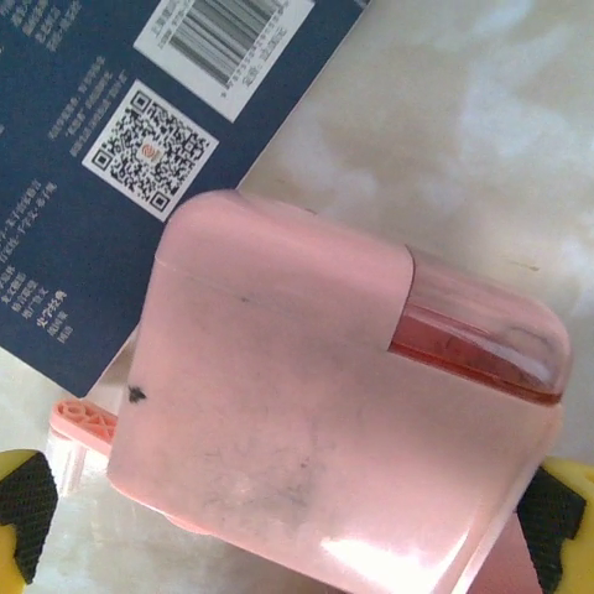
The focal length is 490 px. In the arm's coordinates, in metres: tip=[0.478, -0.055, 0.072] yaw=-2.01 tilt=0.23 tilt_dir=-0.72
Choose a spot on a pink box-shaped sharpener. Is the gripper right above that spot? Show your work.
Pink box-shaped sharpener: at (327, 408)
Where the gripper would land: (285, 478)
Offset right in the image ≈ 0.008 m
Offset up in the image ≈ 0.017 m
Image right, in the arm's axes = (cos(yaw), sin(yaw)) = (cos(-2.01), sin(-2.01)) = (-0.425, -0.905)
Image up, in the arm's axes = (-sin(yaw), cos(yaw)) = (0.905, -0.425)
Move = offset right · image right + offset up · image up = 0.008 · (-0.425, -0.905) + 0.017 · (0.905, -0.425) = (0.012, -0.014) m
Target = tip + move = (0.478, -0.055) + (0.012, -0.014) = (0.490, -0.069) m
Length of the move = √(0.012² + (-0.014)²) = 0.018 m
Lined up (within 0.02 m)? 0.018 < 0.02, so yes
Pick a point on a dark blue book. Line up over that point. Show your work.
Dark blue book: at (42, 161)
Where the gripper would land: (285, 478)
Offset right in the image ≈ -0.058 m
Offset up in the image ≈ 0.060 m
Image right, in the arm's axes = (cos(yaw), sin(yaw)) = (cos(-2.01), sin(-2.01)) = (-0.425, -0.905)
Image up, in the arm's axes = (-sin(yaw), cos(yaw)) = (0.905, -0.425)
Move = offset right · image right + offset up · image up = -0.058 · (-0.425, -0.905) + 0.060 · (0.905, -0.425) = (0.079, 0.027) m
Target = tip + move = (0.478, -0.055) + (0.079, 0.027) = (0.557, -0.028) m
Length of the move = √(0.079² + 0.027²) = 0.083 m
Lined up before the move (within 0.02 m)? 0.083 ≥ 0.02, so no
